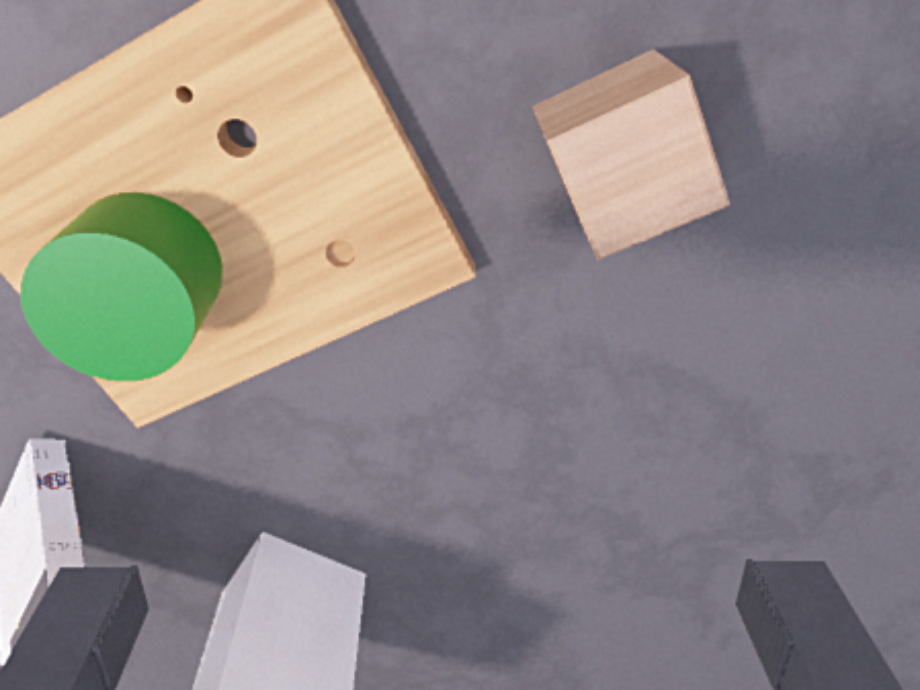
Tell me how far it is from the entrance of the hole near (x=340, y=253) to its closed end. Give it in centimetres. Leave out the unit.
0.4
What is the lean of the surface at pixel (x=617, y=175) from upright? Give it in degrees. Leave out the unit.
90
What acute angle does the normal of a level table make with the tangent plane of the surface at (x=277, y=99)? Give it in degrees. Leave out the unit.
90
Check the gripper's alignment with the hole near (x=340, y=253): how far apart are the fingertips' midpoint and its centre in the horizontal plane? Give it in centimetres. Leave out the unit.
3.4
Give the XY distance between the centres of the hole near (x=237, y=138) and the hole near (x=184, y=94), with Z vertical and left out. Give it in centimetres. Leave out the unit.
2.0
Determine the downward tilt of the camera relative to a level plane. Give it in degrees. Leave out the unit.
58
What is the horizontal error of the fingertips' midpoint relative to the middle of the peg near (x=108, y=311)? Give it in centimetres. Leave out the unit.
10.0
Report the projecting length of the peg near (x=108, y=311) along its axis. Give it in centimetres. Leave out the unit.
3.3
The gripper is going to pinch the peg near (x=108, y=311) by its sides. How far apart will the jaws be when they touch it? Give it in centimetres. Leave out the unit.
5.1
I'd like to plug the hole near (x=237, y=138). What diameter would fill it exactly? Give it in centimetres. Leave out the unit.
1.2
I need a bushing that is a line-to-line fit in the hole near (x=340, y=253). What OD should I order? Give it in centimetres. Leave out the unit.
1.0
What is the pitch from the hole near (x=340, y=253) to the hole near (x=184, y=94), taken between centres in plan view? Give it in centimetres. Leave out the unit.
6.8
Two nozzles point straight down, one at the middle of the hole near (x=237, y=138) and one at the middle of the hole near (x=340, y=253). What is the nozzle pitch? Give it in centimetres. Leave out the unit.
4.9
